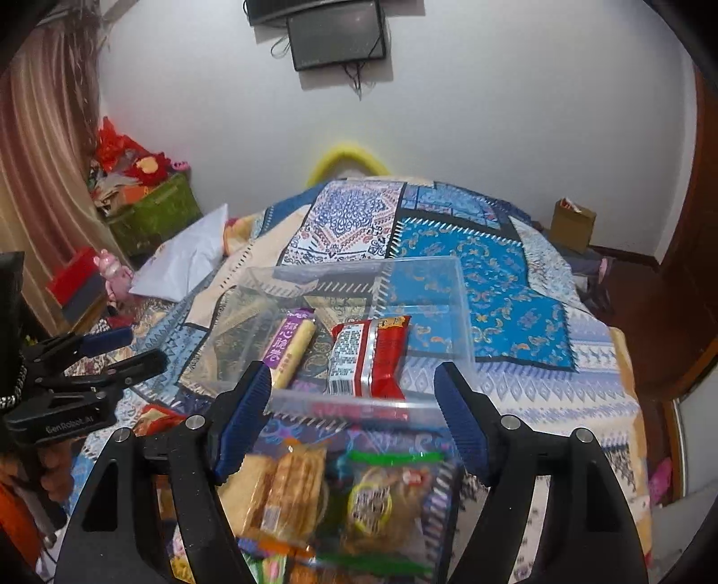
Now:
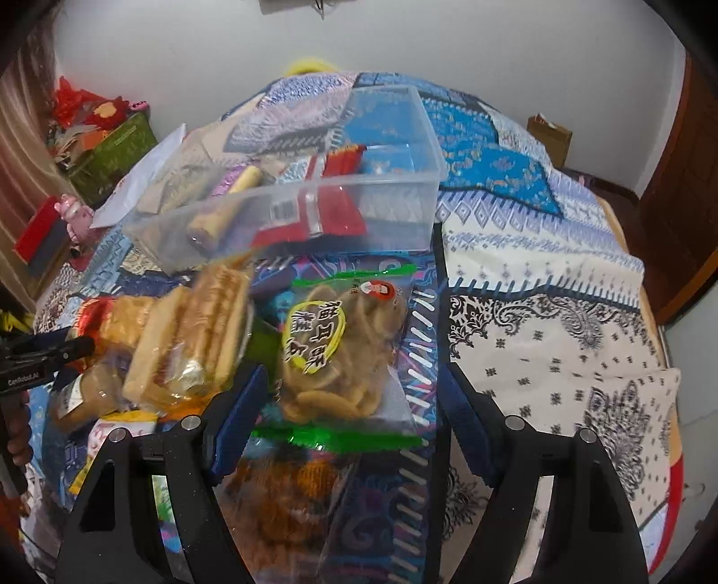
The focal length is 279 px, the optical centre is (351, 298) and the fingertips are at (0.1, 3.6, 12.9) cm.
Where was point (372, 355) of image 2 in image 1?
[406, 517]
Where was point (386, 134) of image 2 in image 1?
[428, 288]
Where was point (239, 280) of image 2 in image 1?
[317, 465]
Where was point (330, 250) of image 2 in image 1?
[377, 422]
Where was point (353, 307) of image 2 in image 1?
[396, 489]
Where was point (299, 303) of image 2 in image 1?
[359, 482]
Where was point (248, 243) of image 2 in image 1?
[310, 406]
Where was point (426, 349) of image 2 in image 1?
[442, 504]
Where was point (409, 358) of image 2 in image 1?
[430, 511]
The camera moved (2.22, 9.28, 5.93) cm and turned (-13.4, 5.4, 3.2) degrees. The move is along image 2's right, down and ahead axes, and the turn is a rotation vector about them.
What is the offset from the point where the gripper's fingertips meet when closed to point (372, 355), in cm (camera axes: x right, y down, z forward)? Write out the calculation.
In image 1: (406, 517)
Lens distortion: too large to triangulate
Depth ≈ 13.4 cm
Right of the camera = (x - centre x) · depth / focal length = (372 - 351) · 13.4 / 279 = 1.0 cm
Down from the camera = (y - centre y) · depth / focal length = (355 - 298) · 13.4 / 279 = 2.7 cm
Offset = (right, down, depth) - fingertips = (1.0, 2.7, 13.4) - (0.1, 3.6, 12.9) = (0.9, -0.9, 0.5) cm
Between the fingers? maybe
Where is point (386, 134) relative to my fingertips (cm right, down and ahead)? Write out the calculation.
In image 1: (428, 288)
Lens distortion: too large to triangulate
Depth ≈ 27.6 cm
Right of the camera ≈ 4.0 cm
Down from the camera ≈ -18.6 cm
Offset = (right, down, depth) - fingertips = (4.0, -18.6, 27.6) - (0.1, 3.6, 12.9) = (3.9, -22.2, 14.7) cm
Between the fingers? no
